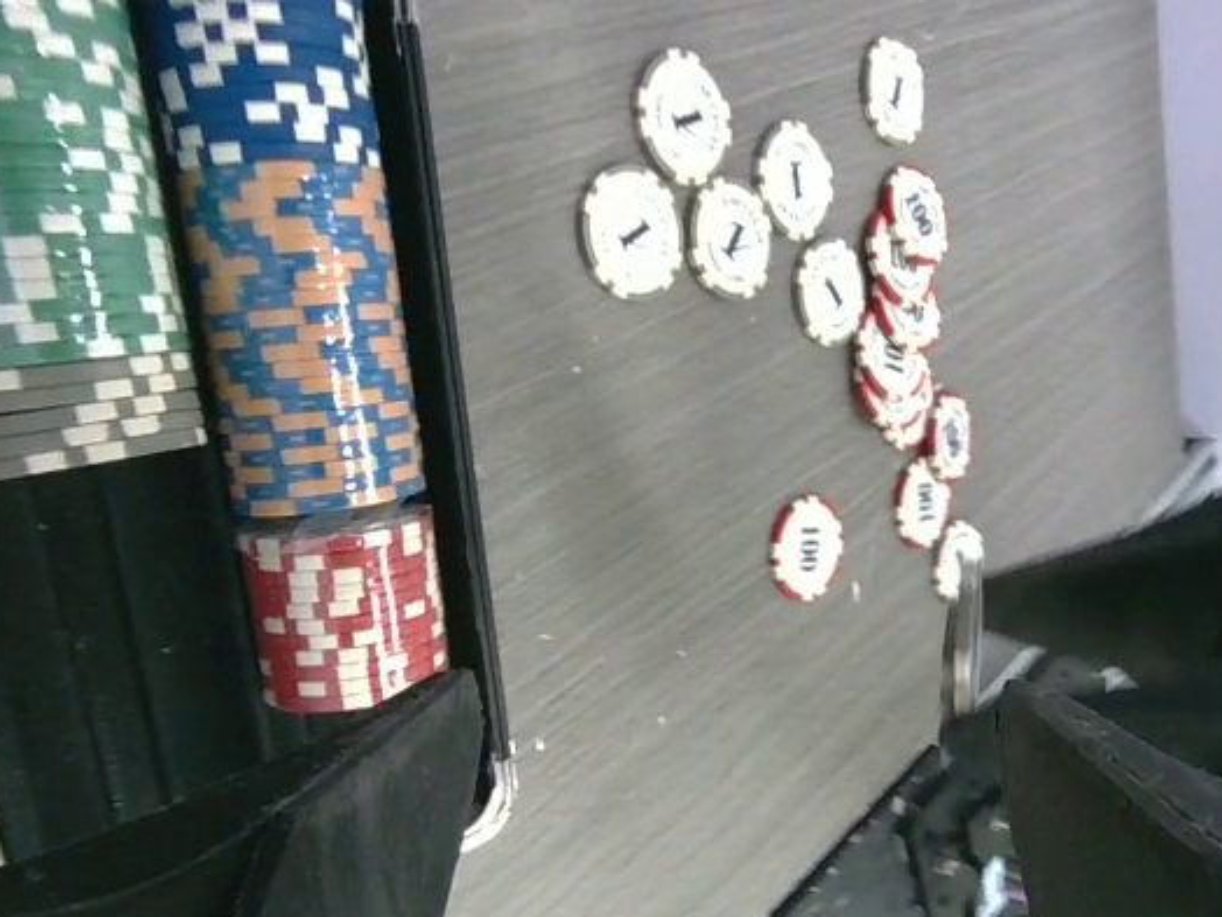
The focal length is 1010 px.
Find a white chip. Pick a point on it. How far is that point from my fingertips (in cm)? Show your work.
Where the fingertips would meet: at (729, 687), depth: about 14.9 cm
White chip: at (630, 227), depth: about 30.2 cm
Ahead = object depth - fingertip depth = 30.2 - 14.9 = 15.3 cm
Right of the fingertips: about -3.3 cm
Down from the fingertips: about -11.9 cm
Distance = sqrt(ahead^2 + right^2 + down^2) = sqrt(15.3^2 + (-3.3)^2 + (-11.9)^2) = 19.7 cm
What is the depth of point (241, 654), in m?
0.213
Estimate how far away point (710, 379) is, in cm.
33.8
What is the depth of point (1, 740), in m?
0.182
